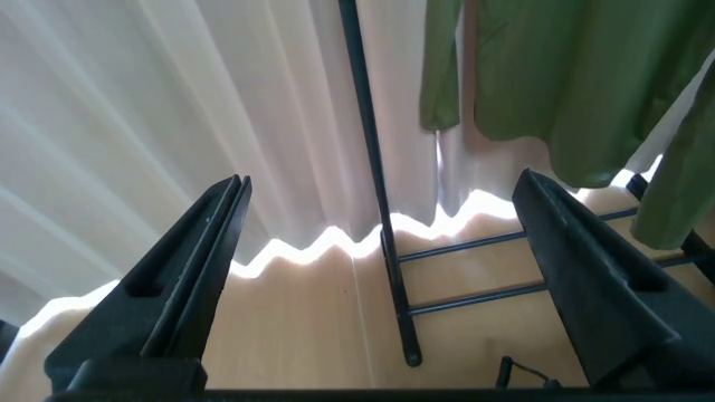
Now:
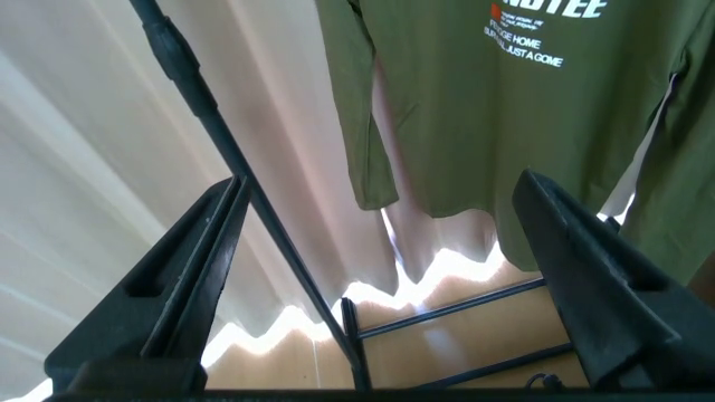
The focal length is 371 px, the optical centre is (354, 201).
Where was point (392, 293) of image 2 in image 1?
[429, 224]
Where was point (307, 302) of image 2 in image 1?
[350, 222]
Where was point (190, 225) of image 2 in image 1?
on the gripper
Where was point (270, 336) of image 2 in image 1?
[313, 250]
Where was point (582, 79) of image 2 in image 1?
out of view
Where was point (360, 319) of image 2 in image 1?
[397, 246]
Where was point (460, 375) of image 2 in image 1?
[488, 295]
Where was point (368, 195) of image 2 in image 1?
[436, 114]
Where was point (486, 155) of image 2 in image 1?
[559, 74]
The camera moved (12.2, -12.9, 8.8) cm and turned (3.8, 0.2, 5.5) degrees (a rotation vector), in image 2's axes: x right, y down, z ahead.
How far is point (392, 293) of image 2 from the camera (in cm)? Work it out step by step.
In image 1: (429, 224)
Lens distortion: small
Corrected for the turn = (429, 224) rotated by (-3.8, -0.2, -5.5) degrees = (431, 241)
Disparity in y = 241 - 293 = -52 px
Pixels from centre = 241 - 201 = 40 px
Depth = (focal length * move down - pixels from centre * move ahead) / disparity = (371 * (-12.9) - 40 * 8.8) / (-52) = (-4785.9 - 352) / (-52) = -5137.9 / (-52) = 98.8 cm
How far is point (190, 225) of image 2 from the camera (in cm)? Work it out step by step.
In image 1: it moves with the camera, so can't triangulate
Depth by eye ~ 12.8 cm
